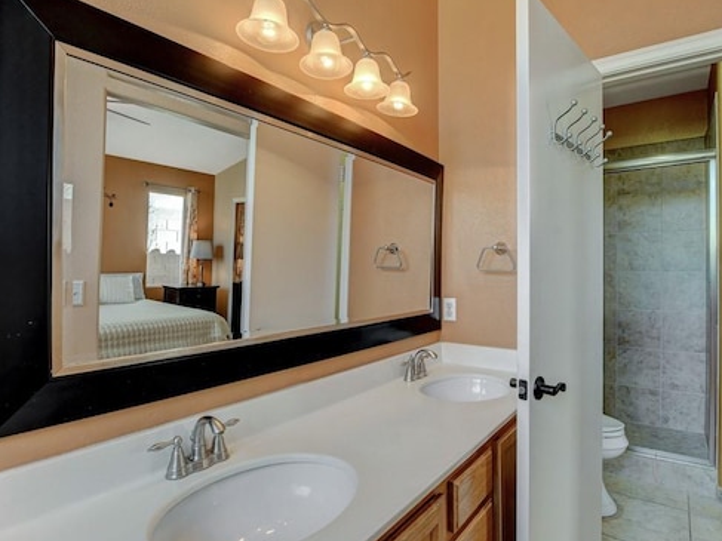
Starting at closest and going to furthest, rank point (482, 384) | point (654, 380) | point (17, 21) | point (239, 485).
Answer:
point (17, 21)
point (239, 485)
point (482, 384)
point (654, 380)

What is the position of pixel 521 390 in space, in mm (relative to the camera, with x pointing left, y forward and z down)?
(-451, 1111, 337)

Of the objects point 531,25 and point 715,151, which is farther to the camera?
point 715,151

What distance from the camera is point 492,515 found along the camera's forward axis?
126cm

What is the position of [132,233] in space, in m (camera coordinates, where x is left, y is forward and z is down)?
(0.53, 1.01, -0.09)

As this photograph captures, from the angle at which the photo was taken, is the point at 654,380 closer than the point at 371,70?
No

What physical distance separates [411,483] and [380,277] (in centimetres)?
98

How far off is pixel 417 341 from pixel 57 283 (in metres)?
1.42

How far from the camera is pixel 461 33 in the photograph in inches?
82.1

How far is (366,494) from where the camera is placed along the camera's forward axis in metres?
0.85

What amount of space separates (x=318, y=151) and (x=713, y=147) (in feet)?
8.31

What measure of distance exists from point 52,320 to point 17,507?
1.12 ft

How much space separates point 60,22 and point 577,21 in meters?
1.86

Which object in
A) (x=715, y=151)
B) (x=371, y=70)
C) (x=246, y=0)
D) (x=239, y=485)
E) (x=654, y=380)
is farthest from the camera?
(x=654, y=380)

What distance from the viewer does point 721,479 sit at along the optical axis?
2.09 metres

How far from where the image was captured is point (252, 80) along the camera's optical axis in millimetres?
1222

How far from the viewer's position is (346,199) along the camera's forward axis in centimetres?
159

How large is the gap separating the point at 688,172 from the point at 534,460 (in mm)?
2718

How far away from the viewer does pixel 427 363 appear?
197 centimetres

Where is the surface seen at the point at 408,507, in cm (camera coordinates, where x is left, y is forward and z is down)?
(-10, 82, 48)

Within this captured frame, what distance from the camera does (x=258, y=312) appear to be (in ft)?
4.18

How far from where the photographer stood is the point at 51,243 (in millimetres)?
856

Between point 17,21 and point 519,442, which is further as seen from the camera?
point 519,442
